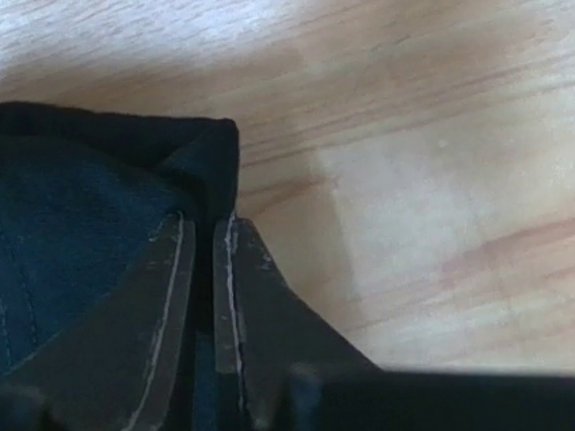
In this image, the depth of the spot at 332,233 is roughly 17.7 centimetres.
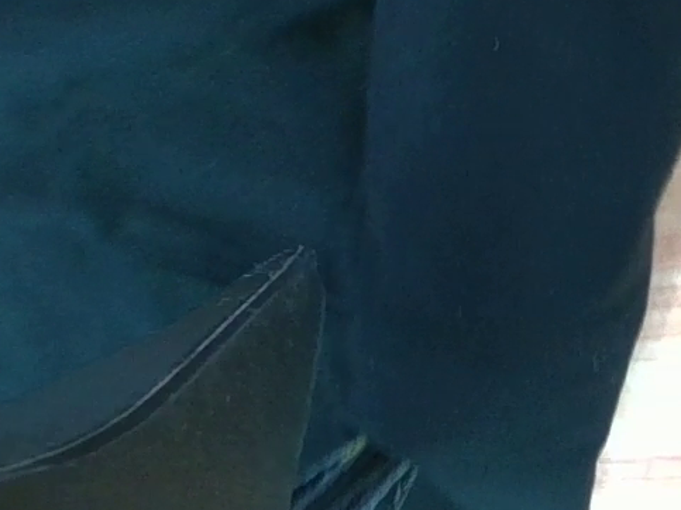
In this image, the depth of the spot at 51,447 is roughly 7.8 centimetres.
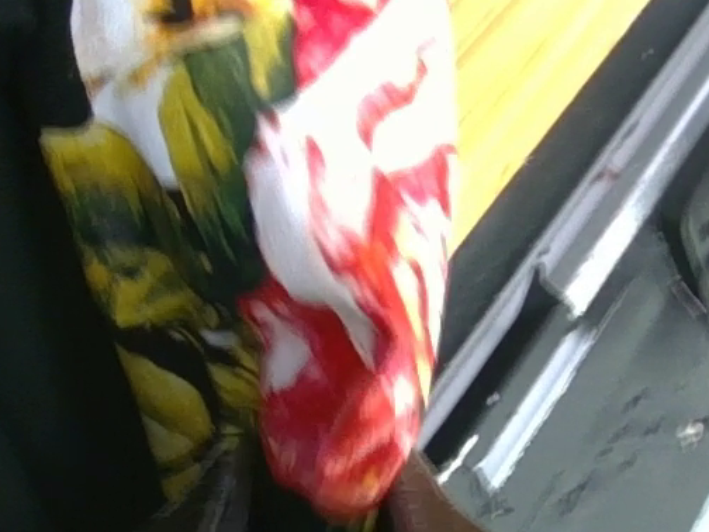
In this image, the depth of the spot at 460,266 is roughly 25.3 centimetres.
